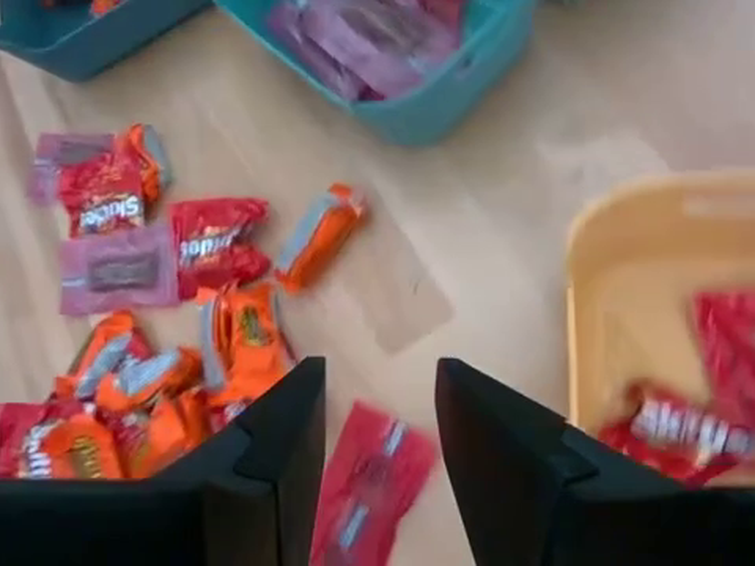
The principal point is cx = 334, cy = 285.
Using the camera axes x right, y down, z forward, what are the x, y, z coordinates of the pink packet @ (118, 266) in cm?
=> -16.5, -1.6, 38.2
